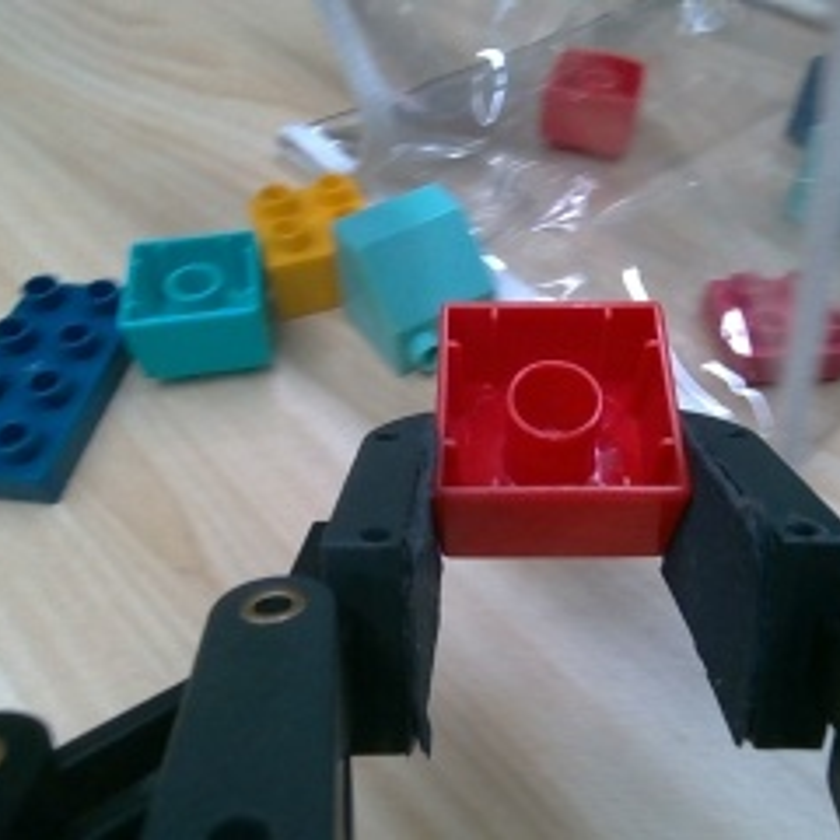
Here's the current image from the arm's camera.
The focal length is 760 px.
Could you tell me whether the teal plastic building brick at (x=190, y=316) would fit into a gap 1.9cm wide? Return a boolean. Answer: False
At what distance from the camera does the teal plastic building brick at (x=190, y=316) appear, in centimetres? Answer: I'd say 17.8cm.
